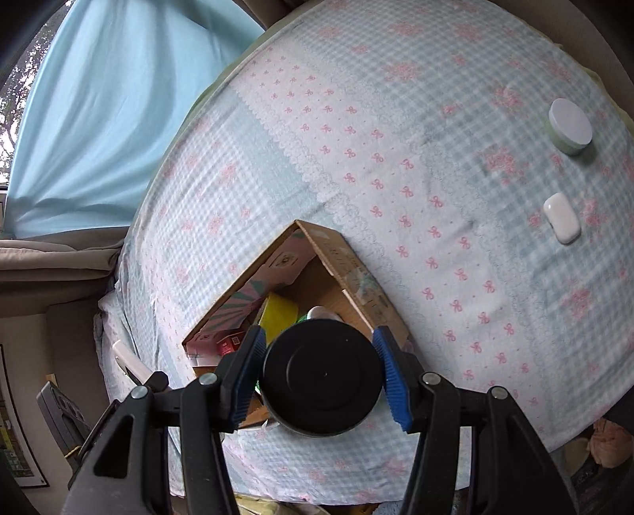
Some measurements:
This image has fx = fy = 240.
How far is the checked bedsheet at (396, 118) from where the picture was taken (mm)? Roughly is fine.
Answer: Roughly 250 mm from the viewpoint.
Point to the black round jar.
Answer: (321, 380)
